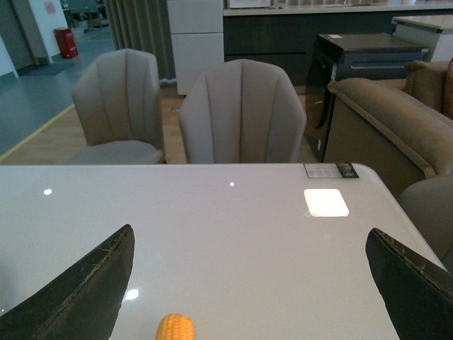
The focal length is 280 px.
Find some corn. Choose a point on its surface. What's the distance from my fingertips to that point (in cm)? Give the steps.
Where the fingertips would meet: at (248, 236), depth ~ 10.0 cm
Corn: at (175, 326), depth ~ 34.1 cm
Ahead = object depth - fingertip depth = 34.1 - 10.0 = 24.1 cm
Right of the fingertips ~ -7.1 cm
Down from the fingertips ~ 16.4 cm
Distance = sqrt(ahead**2 + right**2 + down**2) = sqrt(24.1**2 + (-7.1)**2 + 16.4**2) = 30.0 cm
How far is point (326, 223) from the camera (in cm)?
62.1
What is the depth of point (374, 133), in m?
1.340
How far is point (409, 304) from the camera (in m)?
0.079
